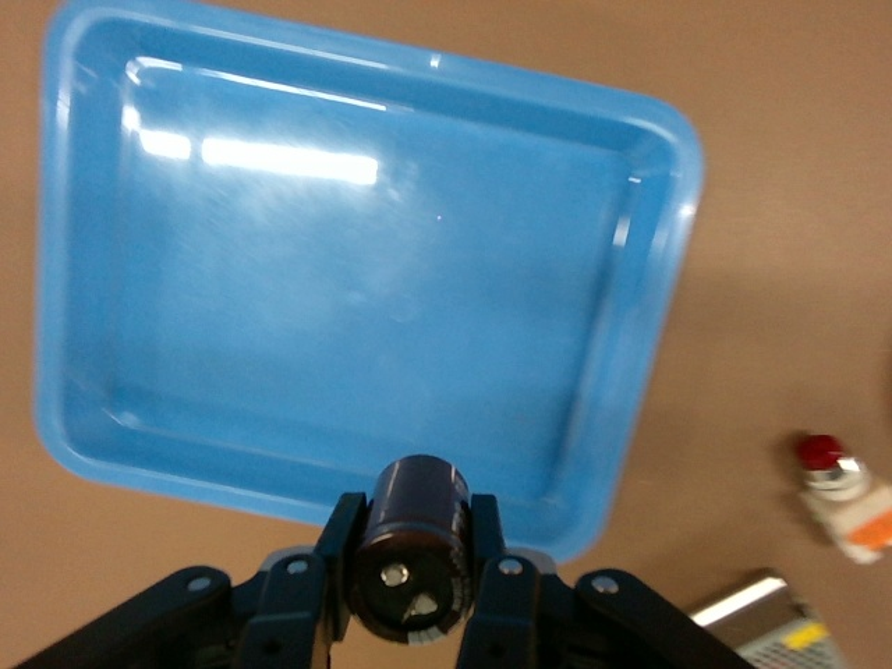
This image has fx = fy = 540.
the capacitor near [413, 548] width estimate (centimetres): 2.8
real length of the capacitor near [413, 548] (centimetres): 5.0
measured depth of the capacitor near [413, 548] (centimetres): 12.3
